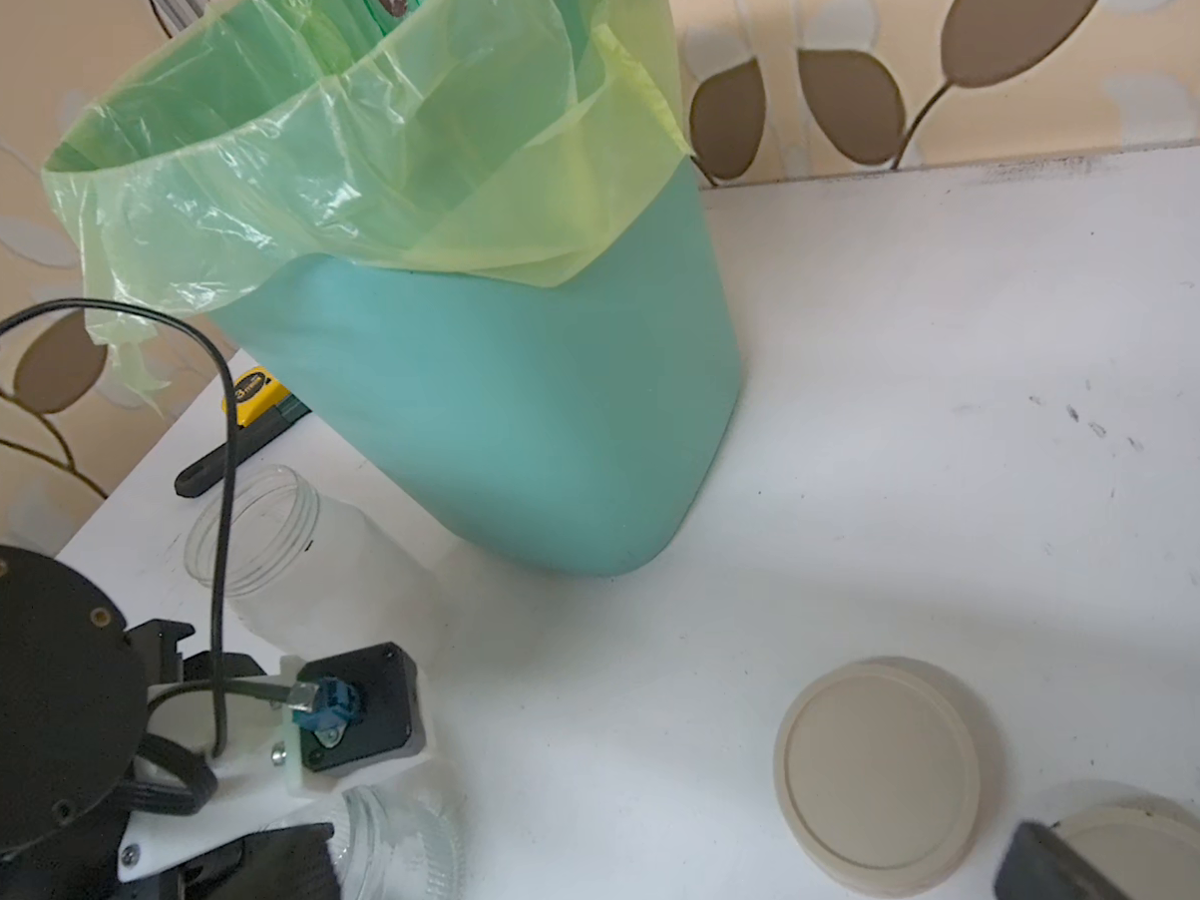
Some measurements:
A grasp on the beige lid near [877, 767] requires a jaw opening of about 79 mm.
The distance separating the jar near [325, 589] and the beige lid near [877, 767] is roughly 267 mm.
